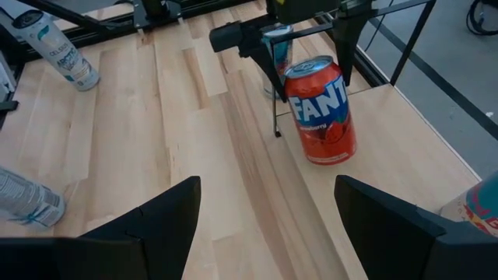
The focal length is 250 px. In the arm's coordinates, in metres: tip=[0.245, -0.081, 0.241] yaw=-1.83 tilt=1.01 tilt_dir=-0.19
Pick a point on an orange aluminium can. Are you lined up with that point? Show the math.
Orange aluminium can: pixel (315, 86)
Going straight down, the gripper lands at: (279, 276)
Error right in the image ≈ 0.051 m
Error up in the image ≈ 0.149 m
Image right, in the arm's axes = (cos(yaw), sin(yaw)) = (cos(-1.83), sin(-1.83)) = (-0.256, -0.967)
Image up, in the arm's axes = (-sin(yaw), cos(yaw)) = (0.967, -0.256)
Move = error right × image right + error up × image up = 0.051 × (-0.256, -0.967) + 0.149 × (0.967, -0.256) = (0.131, -0.087) m
New position = tip + move = (0.245, -0.081) + (0.131, -0.087) = (0.376, -0.168) m
Length of the move = √(0.131² + (-0.087)²) = 0.157 m
Lined up (within 0.02 m)? 0.157 ≥ 0.02, so no
